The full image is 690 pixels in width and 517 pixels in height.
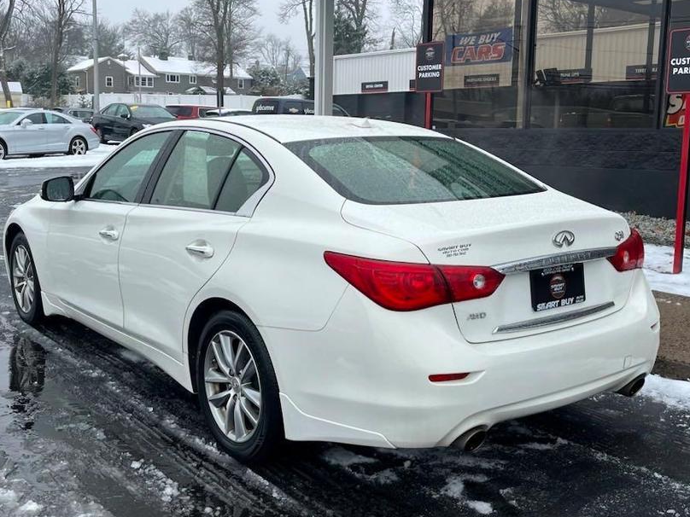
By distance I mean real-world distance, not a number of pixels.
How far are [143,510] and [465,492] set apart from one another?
4.49ft

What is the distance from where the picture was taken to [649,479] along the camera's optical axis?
358 cm

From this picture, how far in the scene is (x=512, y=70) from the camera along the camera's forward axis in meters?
12.7

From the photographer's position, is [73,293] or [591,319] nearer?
[591,319]

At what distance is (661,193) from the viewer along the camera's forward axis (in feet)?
33.6

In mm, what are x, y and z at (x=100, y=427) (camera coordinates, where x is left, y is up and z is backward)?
(1262, -874, -4045)

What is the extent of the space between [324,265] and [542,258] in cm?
91

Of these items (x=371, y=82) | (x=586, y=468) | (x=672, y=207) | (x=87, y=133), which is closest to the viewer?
(x=586, y=468)

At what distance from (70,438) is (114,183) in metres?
1.67

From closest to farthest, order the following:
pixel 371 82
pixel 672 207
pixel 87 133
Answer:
pixel 672 207
pixel 87 133
pixel 371 82

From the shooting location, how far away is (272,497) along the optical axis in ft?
11.0

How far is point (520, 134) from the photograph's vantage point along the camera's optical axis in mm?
12309

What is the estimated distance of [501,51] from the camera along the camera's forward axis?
12.8 meters

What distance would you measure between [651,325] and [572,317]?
54 cm

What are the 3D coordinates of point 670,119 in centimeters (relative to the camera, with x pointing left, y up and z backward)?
(-436, 187, -1048)

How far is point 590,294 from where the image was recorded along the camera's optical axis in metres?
3.48

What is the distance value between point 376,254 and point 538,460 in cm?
146

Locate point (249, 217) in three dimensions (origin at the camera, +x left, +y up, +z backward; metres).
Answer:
(0.45, 0.19, -3.66)

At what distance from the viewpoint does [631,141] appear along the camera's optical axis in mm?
10610

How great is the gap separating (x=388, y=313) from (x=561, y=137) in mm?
9348

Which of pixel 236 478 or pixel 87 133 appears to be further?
pixel 87 133

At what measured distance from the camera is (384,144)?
409 centimetres
